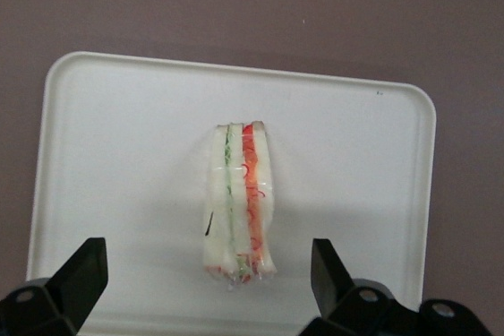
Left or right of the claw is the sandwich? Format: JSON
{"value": "right"}
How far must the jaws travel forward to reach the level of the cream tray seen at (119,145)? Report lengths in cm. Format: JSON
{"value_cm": 17.9}
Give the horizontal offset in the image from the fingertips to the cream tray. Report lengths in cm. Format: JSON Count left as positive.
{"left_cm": 10.2}
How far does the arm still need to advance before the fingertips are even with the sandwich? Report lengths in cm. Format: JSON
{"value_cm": 10.2}
